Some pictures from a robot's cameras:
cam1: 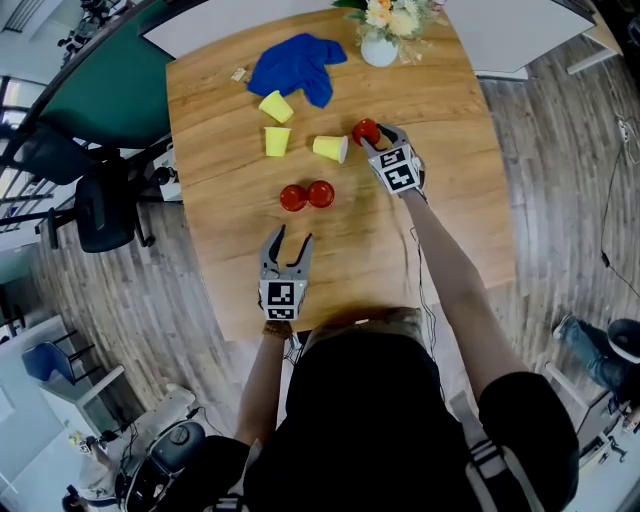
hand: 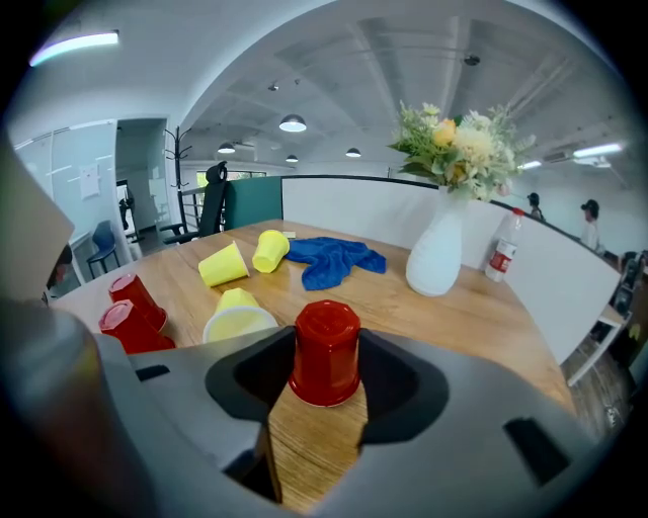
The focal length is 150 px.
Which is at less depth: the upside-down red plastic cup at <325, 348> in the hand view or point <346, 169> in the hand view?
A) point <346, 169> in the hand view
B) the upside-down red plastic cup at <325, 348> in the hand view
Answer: B
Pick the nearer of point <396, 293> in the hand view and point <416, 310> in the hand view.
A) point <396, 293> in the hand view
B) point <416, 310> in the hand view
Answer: B
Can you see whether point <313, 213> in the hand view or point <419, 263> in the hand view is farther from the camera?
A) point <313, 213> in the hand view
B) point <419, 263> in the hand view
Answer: A
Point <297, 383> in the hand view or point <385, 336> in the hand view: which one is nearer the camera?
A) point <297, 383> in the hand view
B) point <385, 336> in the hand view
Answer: B
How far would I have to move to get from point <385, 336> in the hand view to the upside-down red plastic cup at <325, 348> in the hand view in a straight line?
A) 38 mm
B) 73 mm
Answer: A
